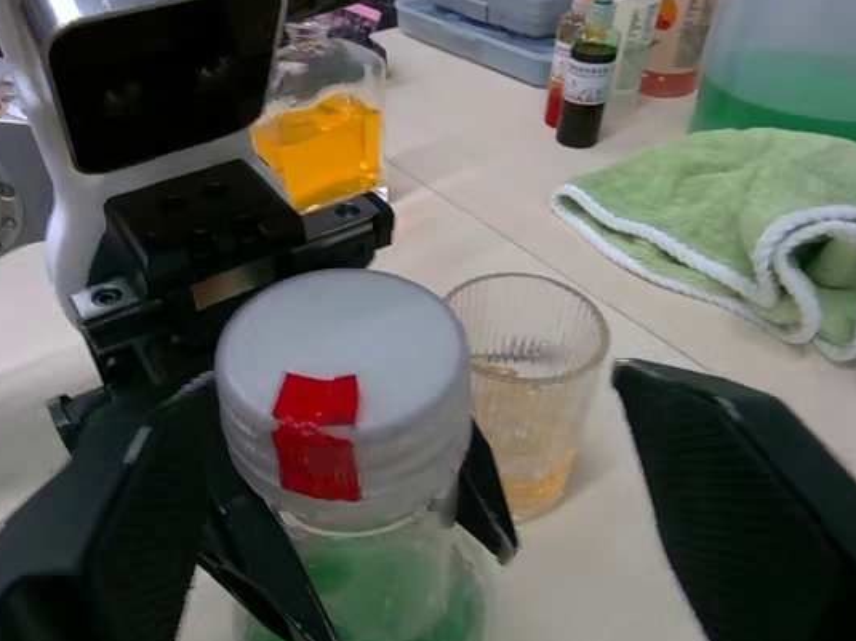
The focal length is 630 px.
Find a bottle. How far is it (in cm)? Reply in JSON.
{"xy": [596, 48], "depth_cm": 51.7}
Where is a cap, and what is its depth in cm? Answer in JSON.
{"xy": [344, 365], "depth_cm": 8.9}
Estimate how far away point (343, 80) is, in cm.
41.7
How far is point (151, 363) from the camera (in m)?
0.14
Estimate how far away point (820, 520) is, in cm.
6.0
